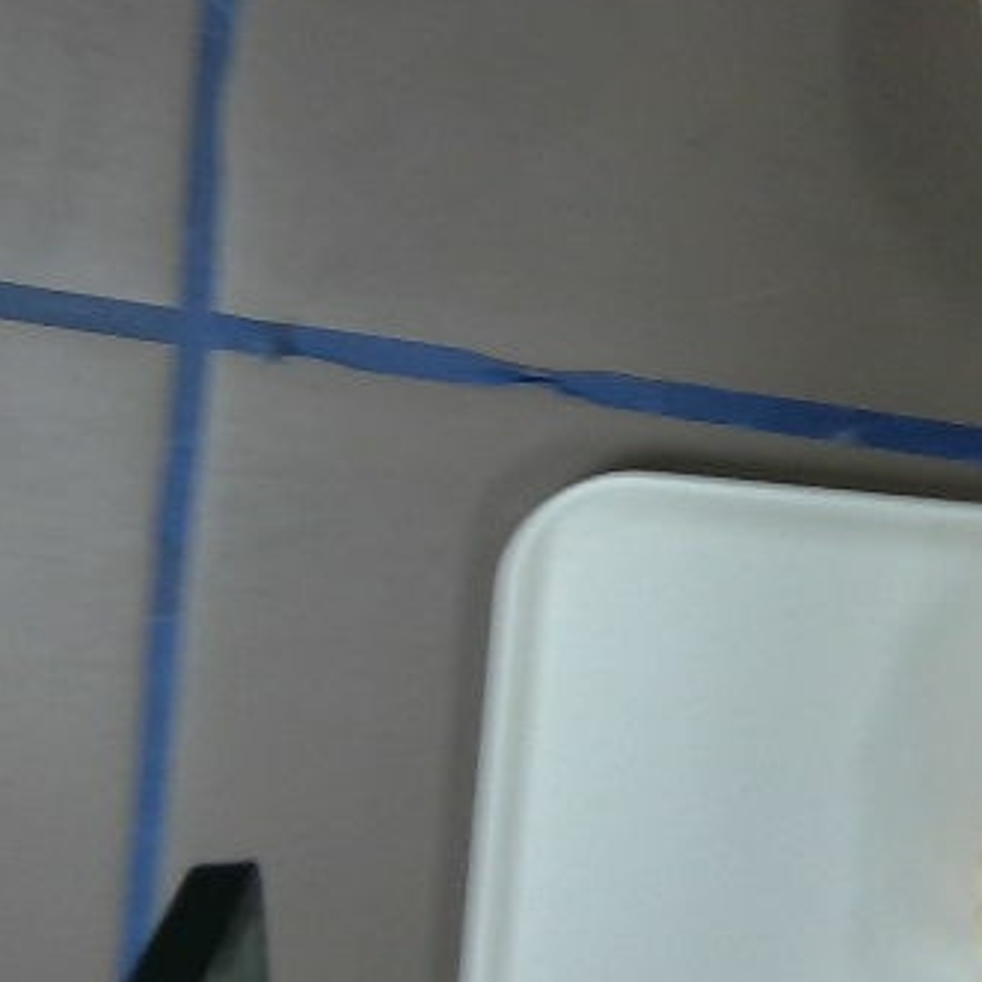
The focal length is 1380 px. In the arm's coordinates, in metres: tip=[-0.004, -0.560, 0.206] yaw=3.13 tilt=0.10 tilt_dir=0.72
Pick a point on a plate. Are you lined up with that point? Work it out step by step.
Plate: pixel (760, 686)
Spot straight below the gripper: (677, 464)
Gap right in the picture ≈ 0.022 m
Gap up in the picture ≈ -0.064 m
Picture right, in the arm's axes = (cos(yaw), sin(yaw)) = (cos(3.13), sin(3.13)) = (-1.000, 0.012)
Picture up, in the arm's axes = (-sin(yaw), cos(yaw)) = (-0.012, -1.000)
Move = gap right · picture right + gap up · picture up = 0.022 · (-1.000, 0.012) + (-0.064) · (-0.012, -1.000) = (-0.021, 0.064) m
New position = tip + move = (-0.004, -0.560) + (-0.021, 0.064) = (-0.025, -0.496) m
Distance to move = √((-0.021)² + 0.064²) = 0.067 m
Lined up (within 0.02 m)? 0.067 ≥ 0.02, so no
